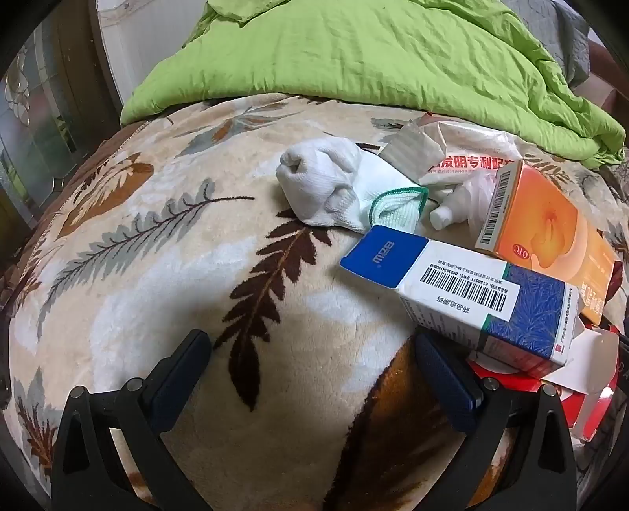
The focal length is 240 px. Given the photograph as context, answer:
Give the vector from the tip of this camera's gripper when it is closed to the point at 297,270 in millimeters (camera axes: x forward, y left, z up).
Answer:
(1, 9, 30)

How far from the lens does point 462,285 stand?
0.077 metres

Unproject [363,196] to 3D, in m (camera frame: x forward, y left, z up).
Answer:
(0.140, -0.030, 0.039)

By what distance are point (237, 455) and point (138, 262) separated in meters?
0.141

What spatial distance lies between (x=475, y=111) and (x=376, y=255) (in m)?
0.382

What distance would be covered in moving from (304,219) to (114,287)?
145 mm

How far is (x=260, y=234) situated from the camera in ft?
0.481

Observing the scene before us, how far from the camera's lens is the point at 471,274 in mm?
78

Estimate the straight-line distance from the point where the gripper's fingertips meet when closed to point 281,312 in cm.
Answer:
2.4

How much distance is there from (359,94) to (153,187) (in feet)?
1.050

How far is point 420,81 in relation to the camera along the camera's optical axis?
11.14 inches

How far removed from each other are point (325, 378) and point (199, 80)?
482 millimetres

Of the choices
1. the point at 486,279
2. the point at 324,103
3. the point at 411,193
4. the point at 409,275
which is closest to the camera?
the point at 486,279

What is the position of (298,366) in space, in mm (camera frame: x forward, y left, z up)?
(99, 6, -46)

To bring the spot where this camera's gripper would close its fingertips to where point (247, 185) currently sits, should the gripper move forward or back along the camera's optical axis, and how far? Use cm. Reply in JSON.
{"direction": "forward", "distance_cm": 4.0}

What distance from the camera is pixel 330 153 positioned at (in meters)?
0.127

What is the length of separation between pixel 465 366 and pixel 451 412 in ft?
0.060

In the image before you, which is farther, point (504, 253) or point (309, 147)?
point (309, 147)

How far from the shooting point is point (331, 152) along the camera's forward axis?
0.127m

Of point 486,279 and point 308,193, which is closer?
point 486,279

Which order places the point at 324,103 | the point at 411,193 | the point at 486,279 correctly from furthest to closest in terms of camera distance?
the point at 324,103 → the point at 411,193 → the point at 486,279

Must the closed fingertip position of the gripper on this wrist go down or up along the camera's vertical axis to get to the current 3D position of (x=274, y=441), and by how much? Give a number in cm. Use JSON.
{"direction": "down", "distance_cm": 3.8}

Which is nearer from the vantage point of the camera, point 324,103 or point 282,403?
point 282,403

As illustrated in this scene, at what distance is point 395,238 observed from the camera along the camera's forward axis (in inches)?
4.36

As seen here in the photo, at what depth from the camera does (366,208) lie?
13.9 centimetres

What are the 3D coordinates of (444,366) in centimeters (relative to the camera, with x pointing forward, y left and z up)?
(7.5, -4.9, -3.9)

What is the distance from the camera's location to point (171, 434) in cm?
7.4
